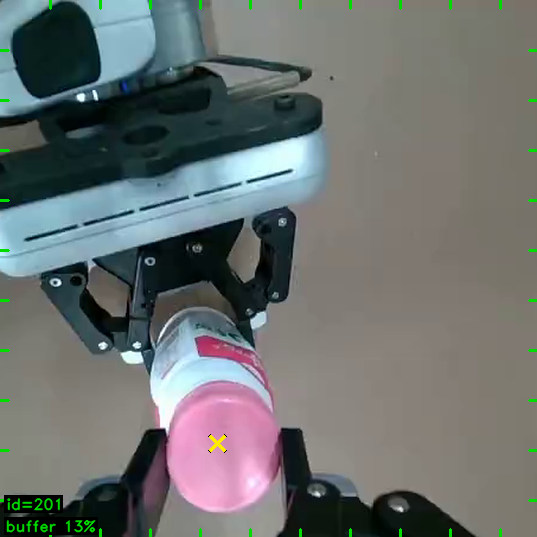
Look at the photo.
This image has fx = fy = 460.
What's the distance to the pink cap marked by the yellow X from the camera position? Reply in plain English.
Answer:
Around 5.7 in.
